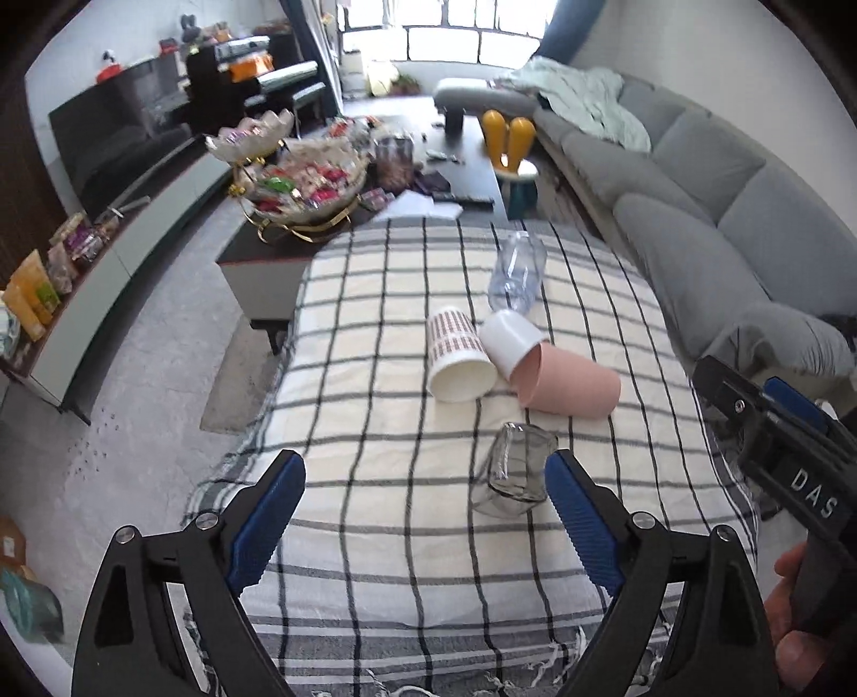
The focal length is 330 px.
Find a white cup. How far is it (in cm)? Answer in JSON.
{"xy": [512, 338], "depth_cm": 34.1}
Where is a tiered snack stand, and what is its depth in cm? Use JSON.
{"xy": [300, 177], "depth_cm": 65.6}
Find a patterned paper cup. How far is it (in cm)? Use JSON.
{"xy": [458, 357], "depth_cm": 31.4}
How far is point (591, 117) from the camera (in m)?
1.373
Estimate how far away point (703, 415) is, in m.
0.348
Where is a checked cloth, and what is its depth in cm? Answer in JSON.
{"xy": [386, 386], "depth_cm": 37.1}
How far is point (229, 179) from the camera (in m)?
1.625
